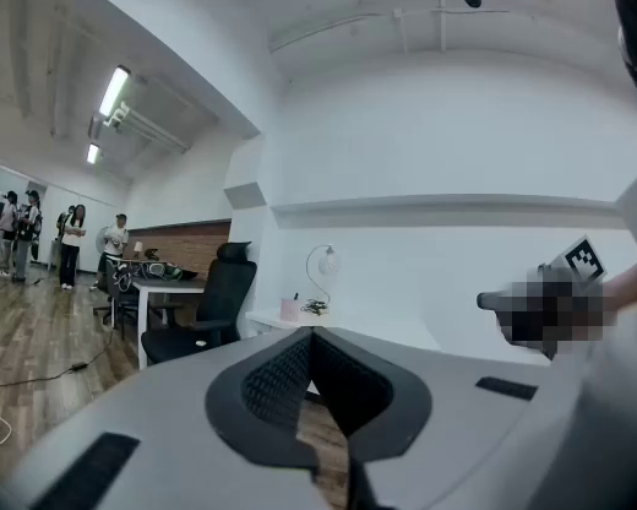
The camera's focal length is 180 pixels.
Estimate depth: the surface at <172, 195>. [feet] Reply in plain English.
Roughly 7.8 feet.

Pick the nearer of the surface at <475, 269> and the surface at <293, 217>. Reply in plain English.
The surface at <475, 269> is in front.

Estimate the distance between the camera and the surface at <249, 305>. [feet] Reply in plain English.
Roughly 4.4 feet from the viewpoint.

Let me know the depth of the surface at <190, 76>. [feet] Reply in plain English.
Estimated at 2.5 feet.

Measure the surface at <475, 269> to the surface at <190, 76>, straight line. [feet] Reply in plain English.
It's about 7.5 feet.

The surface at <282, 125> closer than 9 feet to the lens?
Yep.

